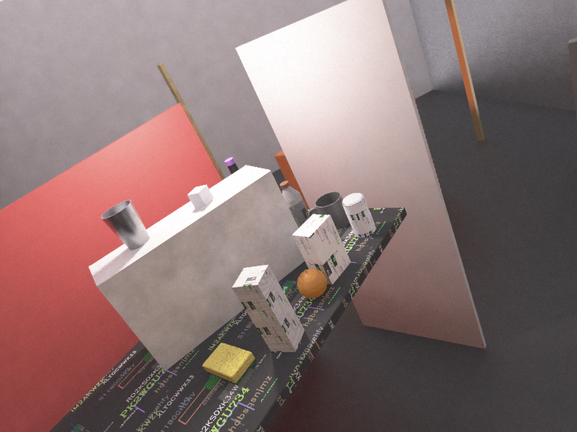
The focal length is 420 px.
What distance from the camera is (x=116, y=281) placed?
99.1cm

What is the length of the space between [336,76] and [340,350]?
53.29 inches

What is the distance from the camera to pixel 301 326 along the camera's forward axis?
39.44 inches

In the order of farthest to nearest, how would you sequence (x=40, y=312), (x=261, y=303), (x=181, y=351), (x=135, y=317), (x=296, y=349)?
1. (x=40, y=312)
2. (x=181, y=351)
3. (x=135, y=317)
4. (x=296, y=349)
5. (x=261, y=303)

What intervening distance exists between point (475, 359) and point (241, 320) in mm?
1153

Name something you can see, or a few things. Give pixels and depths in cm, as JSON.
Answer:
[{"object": "can", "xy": [358, 215], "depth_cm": 119.8}, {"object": "mug", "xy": [332, 209], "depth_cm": 130.5}, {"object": "box", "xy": [322, 246], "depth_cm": 108.0}, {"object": "block", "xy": [200, 196], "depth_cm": 111.4}]

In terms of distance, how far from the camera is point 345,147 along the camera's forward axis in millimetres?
1565

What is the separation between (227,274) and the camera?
114.0 cm

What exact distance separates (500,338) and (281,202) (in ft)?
4.111

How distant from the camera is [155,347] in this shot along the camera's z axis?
107.2cm

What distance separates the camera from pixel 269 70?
1549 millimetres

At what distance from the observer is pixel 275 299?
921 mm

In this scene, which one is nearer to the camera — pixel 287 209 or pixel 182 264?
pixel 182 264

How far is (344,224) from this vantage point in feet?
4.380

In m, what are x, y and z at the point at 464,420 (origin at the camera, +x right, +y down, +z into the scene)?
(0.662, 0.767, 1.581)

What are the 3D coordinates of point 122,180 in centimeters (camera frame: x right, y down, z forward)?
(-56.7, -12.2, 144.4)

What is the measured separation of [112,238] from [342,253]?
78.9 cm

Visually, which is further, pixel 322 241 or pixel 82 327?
pixel 82 327
